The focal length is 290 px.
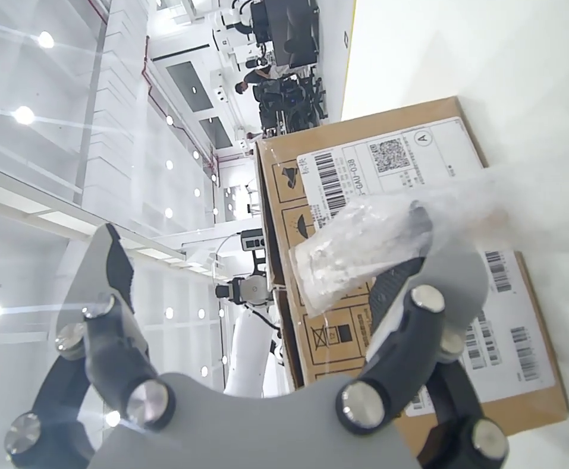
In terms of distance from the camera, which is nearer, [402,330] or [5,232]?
[402,330]

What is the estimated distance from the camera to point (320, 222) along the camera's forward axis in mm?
212

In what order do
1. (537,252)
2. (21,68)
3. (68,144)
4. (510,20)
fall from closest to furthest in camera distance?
(510,20) → (537,252) → (21,68) → (68,144)

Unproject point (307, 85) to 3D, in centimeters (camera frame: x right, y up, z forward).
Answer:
(31.9, 217.7, 398.5)

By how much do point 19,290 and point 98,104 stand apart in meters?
3.05

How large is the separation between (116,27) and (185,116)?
7.475 ft

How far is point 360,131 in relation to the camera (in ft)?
0.73

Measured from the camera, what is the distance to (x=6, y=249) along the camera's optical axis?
10.824 feet

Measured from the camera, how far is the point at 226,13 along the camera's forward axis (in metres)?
3.33

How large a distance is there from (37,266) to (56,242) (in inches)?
16.93

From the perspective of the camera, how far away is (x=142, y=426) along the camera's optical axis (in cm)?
5.4

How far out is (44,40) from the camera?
137.99 inches

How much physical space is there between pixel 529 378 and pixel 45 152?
5165 mm

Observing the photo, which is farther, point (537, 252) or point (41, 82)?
point (41, 82)

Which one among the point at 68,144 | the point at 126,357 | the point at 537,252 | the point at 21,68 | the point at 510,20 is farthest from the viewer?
the point at 68,144

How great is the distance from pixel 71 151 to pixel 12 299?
7.394 ft

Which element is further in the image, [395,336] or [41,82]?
[41,82]

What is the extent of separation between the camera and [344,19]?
240.4 cm

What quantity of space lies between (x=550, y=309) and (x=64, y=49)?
5894 mm

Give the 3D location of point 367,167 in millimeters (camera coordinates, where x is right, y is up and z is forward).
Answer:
(63, 51, 218)

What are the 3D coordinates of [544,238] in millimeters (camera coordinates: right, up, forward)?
(152, -3, 165)

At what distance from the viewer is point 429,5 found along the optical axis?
0.21 m

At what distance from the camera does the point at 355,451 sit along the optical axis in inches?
2.17
